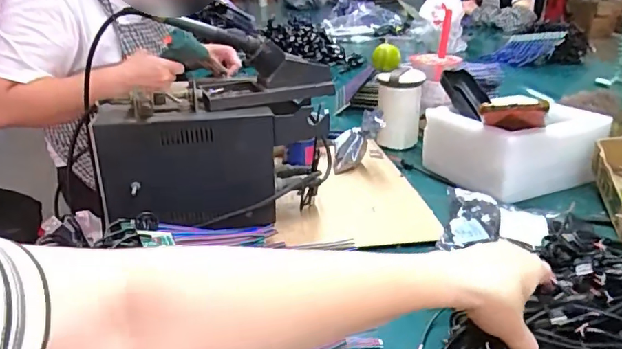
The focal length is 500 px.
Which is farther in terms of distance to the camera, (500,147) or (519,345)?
(500,147)

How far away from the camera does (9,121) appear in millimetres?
884

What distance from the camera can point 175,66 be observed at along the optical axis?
0.963m

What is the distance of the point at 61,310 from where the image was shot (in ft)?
0.716

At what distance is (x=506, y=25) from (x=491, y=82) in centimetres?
93.5

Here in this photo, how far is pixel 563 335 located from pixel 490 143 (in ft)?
0.921

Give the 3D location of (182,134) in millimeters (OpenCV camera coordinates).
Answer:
(-134, -42, 519)

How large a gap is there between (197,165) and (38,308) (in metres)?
0.339

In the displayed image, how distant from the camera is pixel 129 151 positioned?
20.23 inches

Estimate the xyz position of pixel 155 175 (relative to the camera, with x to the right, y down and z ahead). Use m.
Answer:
(-0.166, 0.001, 0.533)

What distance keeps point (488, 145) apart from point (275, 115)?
27.0 cm

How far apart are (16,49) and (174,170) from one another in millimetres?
521

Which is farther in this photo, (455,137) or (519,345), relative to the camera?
(455,137)

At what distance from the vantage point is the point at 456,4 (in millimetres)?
1545

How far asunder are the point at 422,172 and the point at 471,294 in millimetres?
421

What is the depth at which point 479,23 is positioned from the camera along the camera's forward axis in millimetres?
1992

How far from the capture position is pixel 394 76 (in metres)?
0.778

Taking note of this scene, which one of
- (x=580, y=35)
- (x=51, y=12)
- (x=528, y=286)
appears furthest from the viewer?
(x=580, y=35)

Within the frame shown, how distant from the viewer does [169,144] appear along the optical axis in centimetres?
52.2

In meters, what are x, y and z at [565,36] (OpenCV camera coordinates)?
(0.687, -0.372, 1.343)

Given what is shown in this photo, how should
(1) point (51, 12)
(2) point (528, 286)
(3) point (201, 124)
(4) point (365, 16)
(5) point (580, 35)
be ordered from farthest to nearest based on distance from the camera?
(4) point (365, 16), (5) point (580, 35), (1) point (51, 12), (3) point (201, 124), (2) point (528, 286)

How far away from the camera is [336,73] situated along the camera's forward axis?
4.434 feet

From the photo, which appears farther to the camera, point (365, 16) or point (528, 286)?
point (365, 16)
